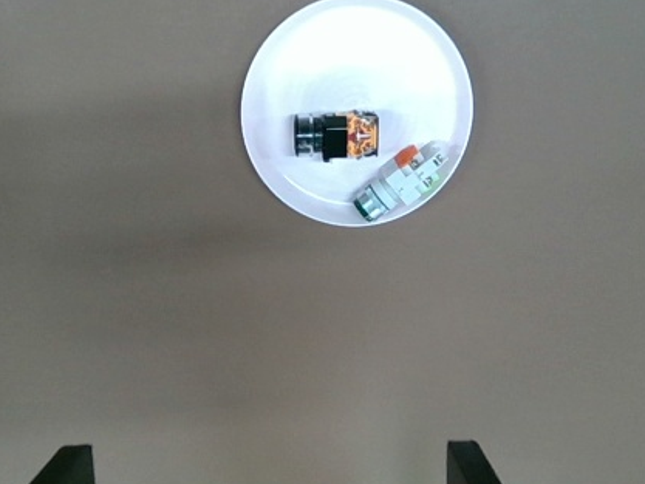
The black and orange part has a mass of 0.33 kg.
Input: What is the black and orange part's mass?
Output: Its mass is 0.33 kg.
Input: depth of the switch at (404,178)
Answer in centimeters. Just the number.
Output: 47.5
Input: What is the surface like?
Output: It is a plain, flat grey-brown surface.
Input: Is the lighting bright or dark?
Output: Bright
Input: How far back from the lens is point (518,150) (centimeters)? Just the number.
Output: 50.4
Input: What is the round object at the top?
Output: A white plate or shallow dish
